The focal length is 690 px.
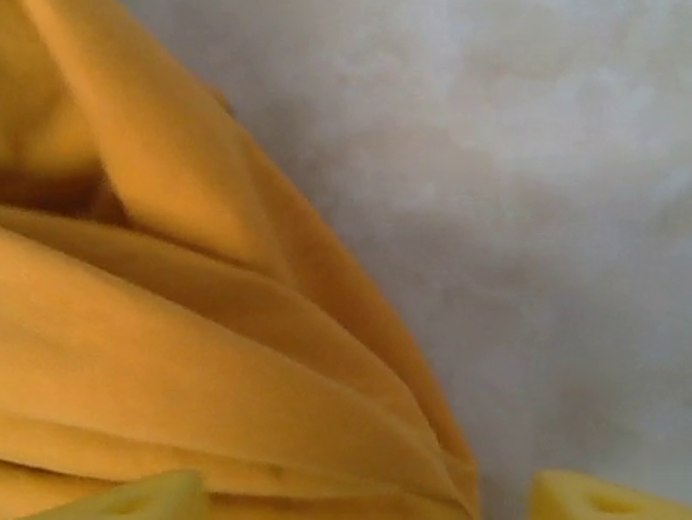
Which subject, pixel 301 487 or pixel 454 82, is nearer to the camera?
pixel 301 487

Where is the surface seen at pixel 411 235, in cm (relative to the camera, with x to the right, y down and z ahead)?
(1.9, -0.7, 19.5)

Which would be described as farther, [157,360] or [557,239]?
[557,239]

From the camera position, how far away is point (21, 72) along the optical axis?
0.160 m

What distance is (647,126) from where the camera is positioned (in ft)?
0.596

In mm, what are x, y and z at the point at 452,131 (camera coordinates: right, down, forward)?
(31, -38, 200)

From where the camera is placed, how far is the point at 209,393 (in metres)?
0.131

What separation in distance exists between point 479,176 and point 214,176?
0.255 feet

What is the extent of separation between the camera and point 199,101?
6.43 inches

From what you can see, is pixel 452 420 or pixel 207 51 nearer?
pixel 452 420

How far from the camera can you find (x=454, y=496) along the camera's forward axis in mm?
144

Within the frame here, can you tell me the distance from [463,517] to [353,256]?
0.081 m

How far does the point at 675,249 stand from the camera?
0.171 metres

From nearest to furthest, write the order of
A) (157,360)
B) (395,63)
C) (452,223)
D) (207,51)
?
(157,360) < (452,223) < (395,63) < (207,51)

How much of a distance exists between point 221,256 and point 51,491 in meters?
0.061

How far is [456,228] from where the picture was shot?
19.2 cm

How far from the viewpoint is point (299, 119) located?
0.219 metres

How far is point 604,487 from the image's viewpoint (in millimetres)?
83

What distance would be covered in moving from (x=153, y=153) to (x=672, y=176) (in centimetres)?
13.0

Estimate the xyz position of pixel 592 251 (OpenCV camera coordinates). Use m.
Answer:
(0.065, -0.002, 0.178)

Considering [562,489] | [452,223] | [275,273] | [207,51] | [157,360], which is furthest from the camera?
[207,51]

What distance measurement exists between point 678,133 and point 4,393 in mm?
171
